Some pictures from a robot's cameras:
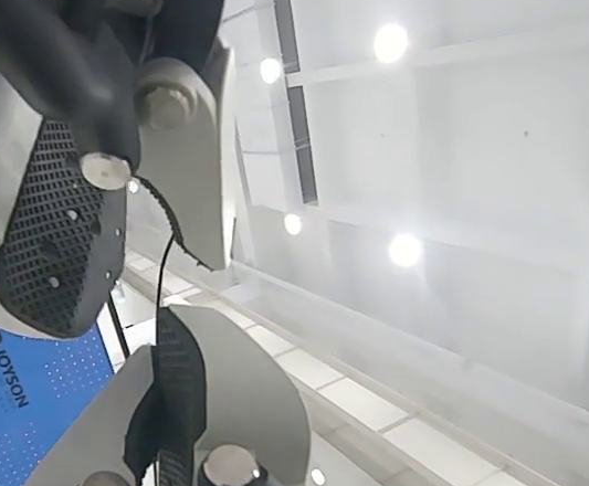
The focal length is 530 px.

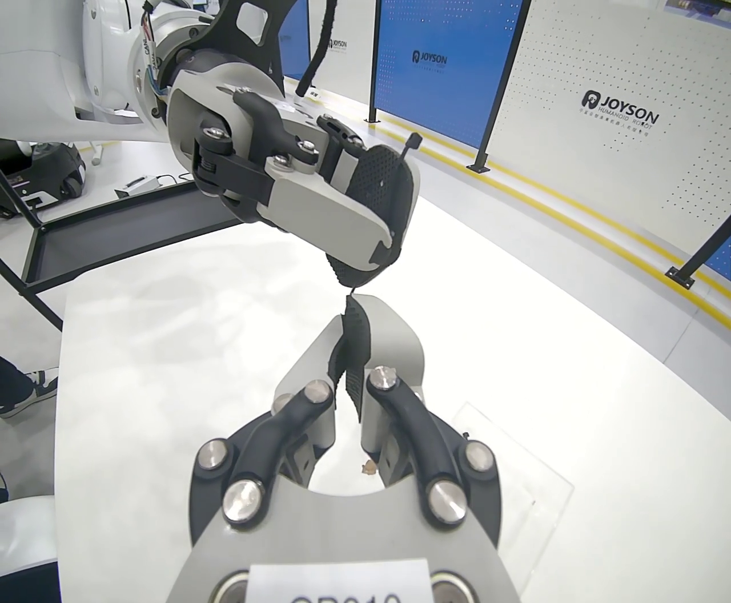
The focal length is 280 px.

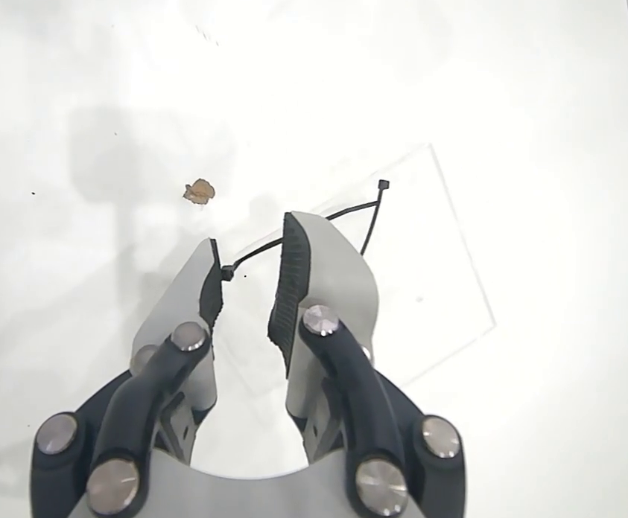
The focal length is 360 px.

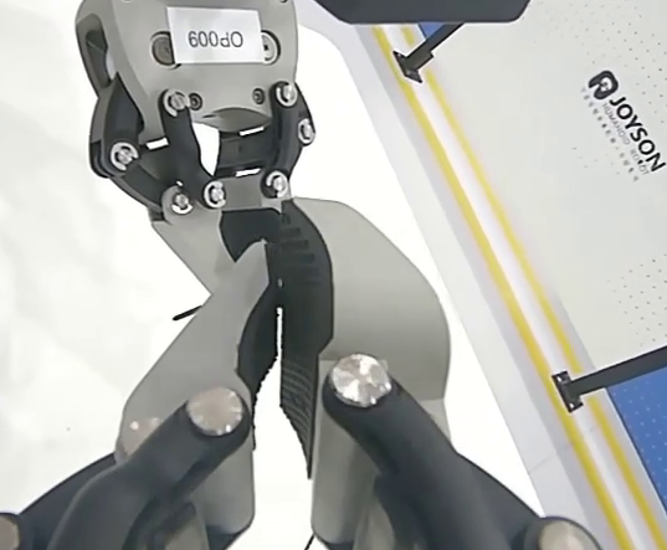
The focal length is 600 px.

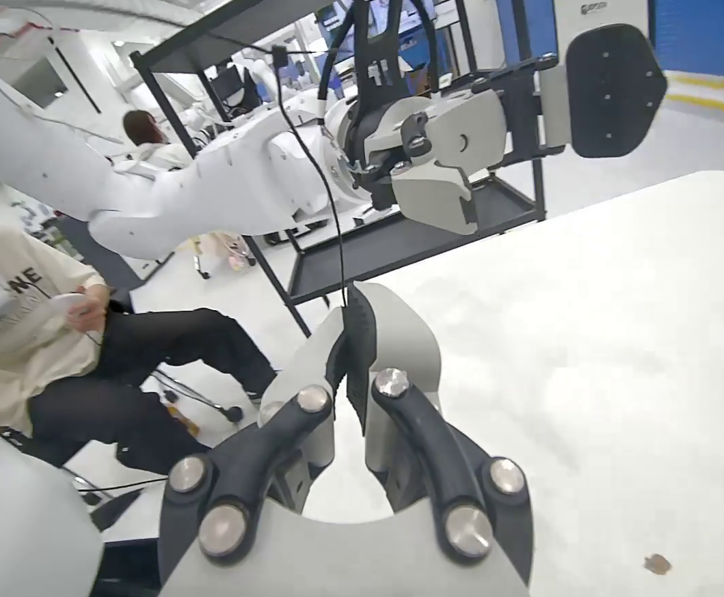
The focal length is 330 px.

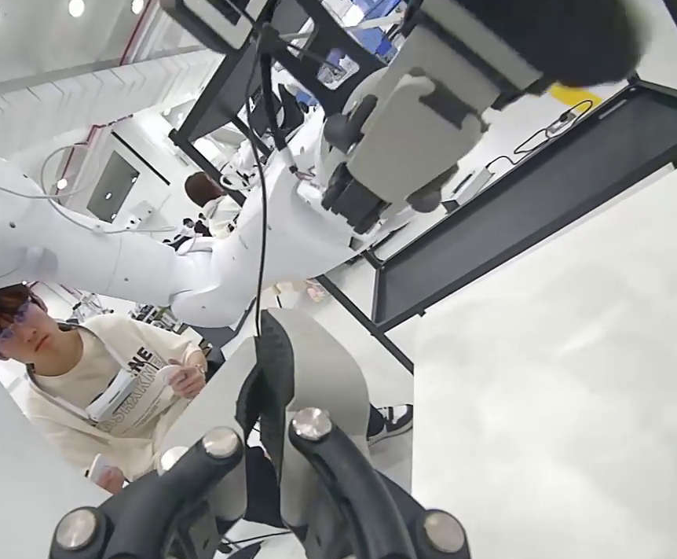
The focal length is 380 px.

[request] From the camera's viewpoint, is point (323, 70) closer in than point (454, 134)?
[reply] No
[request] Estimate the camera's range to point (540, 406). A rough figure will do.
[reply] Point (540, 406) sits about 0.3 m away.
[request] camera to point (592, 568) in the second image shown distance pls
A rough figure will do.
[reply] It's roughly 0.2 m from the lens.
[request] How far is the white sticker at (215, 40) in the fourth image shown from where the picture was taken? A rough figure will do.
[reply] Its depth is about 0.2 m.
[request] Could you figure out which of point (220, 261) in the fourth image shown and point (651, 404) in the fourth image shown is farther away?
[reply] Point (651, 404) in the fourth image shown is further away.
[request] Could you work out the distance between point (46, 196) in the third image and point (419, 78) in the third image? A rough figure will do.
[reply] I get 0.2 m.
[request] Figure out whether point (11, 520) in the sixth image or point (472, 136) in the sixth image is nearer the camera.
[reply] Point (472, 136) in the sixth image, I think.
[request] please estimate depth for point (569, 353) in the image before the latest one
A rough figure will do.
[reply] Close to 0.3 m.
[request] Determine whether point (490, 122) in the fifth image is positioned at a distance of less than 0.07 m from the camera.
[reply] No
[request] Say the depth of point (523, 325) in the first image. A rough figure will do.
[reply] Point (523, 325) in the first image sits about 4.5 m away.
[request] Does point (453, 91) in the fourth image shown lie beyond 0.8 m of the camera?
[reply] Yes
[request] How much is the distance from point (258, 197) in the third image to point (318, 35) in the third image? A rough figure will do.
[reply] Around 0.1 m, point to point.
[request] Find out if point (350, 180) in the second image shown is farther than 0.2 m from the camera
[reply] No
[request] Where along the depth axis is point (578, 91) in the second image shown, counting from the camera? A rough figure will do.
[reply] I'd estimate 1.0 m.
